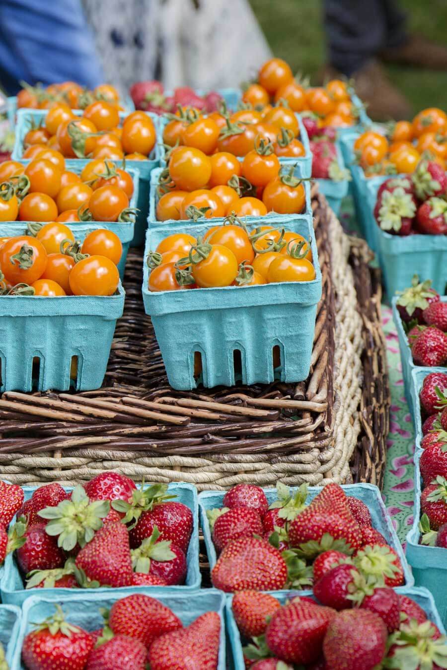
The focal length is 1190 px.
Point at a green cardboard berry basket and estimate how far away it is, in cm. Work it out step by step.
Location: (349, 490)
Edges: (200, 510), (391, 522)
Size in the image = √((391 - 200)² + (522 - 510)²) = 191 px
Physical size ≈ 11.6 cm
Distance from the camera = focal length · physical size / size in the image = 1190 · 11.6 / 191 = 72.3 cm
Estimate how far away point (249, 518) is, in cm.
68.5
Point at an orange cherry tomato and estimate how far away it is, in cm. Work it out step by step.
Location: (94, 277)
Edges: (69, 280), (118, 273)
Size in the image = √((118 - 69)² + (280 - 273)²) = 49 px
Physical size ≈ 3.1 cm
Distance from the camera = focal length · physical size / size in the image = 1190 · 3.1 / 49 = 75.3 cm
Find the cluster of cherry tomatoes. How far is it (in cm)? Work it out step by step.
Location: (230, 258)
Edges: (148, 264), (310, 252)
Size in the image = √((310 - 148)² + (264 - 252)²) = 162 px
Physical size ≈ 10.1 cm
Distance from the camera = focal length · physical size / size in the image = 1190 · 10.1 / 162 = 74.2 cm
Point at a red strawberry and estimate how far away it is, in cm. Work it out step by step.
Location: (249, 567)
Edges: (213, 568), (286, 566)
Size in the image = √((286 - 213)² + (568 - 566)²) = 73 px
Physical size ≈ 4.0 cm
Distance from the camera = focal length · physical size / size in the image = 1190 · 4.0 / 73 = 65.2 cm
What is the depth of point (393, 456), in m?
0.85
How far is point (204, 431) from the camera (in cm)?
74.2
